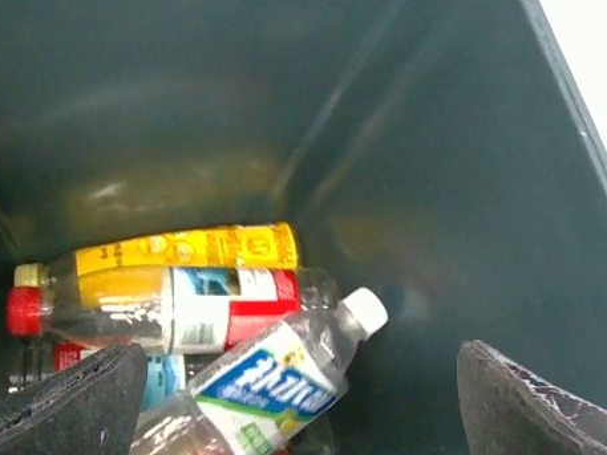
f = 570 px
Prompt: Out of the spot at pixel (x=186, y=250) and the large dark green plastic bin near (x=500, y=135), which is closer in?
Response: The large dark green plastic bin near (x=500, y=135)

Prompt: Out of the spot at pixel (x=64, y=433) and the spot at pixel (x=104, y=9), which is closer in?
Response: The spot at pixel (x=64, y=433)

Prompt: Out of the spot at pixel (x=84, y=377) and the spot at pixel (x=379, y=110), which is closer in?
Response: The spot at pixel (x=84, y=377)

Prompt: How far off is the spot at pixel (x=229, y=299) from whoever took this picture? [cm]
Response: 41.9 centimeters

